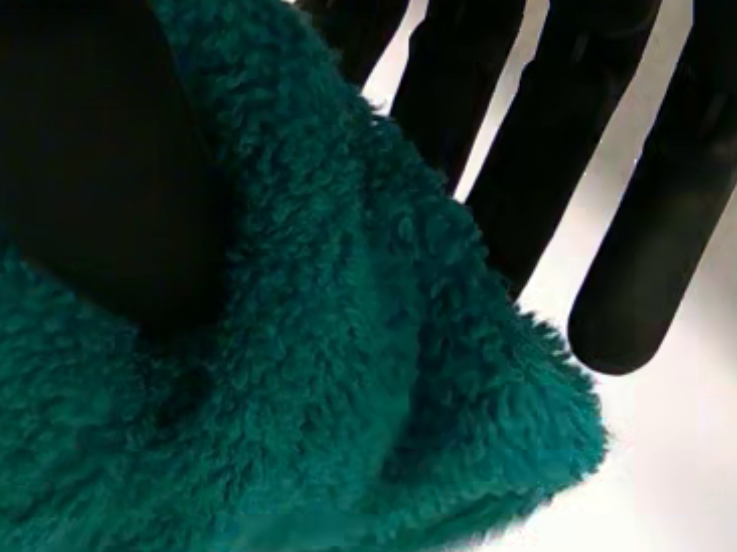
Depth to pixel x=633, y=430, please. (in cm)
32.2 cm.
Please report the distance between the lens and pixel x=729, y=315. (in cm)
48.7 cm.
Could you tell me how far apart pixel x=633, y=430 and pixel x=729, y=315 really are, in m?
0.204 m.
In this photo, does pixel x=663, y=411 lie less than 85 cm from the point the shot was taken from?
Yes.
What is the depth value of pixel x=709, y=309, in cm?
46.9 cm.
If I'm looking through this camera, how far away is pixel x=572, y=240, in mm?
424 mm.
